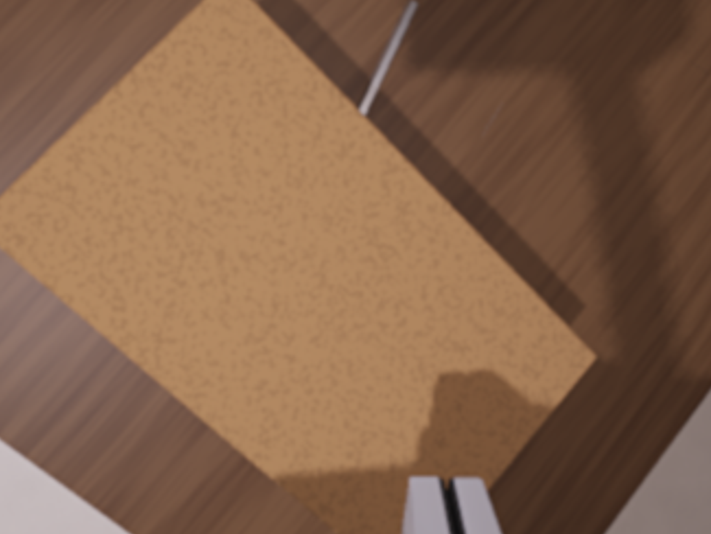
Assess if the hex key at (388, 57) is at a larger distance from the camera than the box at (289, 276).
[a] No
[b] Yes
[b] Yes
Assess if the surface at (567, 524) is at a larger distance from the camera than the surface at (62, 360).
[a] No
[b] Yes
[b] Yes
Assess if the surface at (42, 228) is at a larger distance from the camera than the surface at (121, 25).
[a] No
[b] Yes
[a] No
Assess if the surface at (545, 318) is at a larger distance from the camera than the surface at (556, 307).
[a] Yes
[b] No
[b] No
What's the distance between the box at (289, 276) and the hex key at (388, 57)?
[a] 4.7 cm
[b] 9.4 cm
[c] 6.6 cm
[b] 9.4 cm
